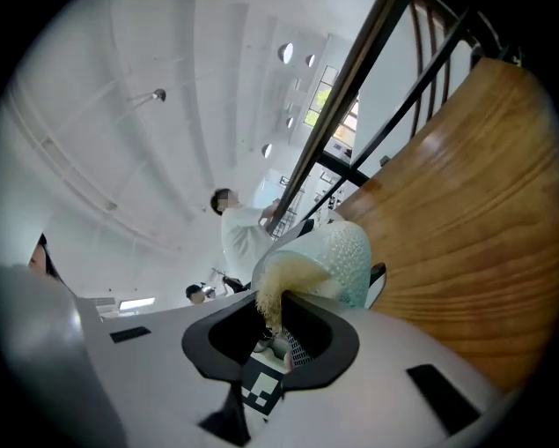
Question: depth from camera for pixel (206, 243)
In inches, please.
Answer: 142.2 inches

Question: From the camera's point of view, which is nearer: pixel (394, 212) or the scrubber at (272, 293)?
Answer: the scrubber at (272, 293)

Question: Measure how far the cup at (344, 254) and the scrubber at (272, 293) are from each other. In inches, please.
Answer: 2.6 inches

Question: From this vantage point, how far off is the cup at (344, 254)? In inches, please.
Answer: 4.0 inches

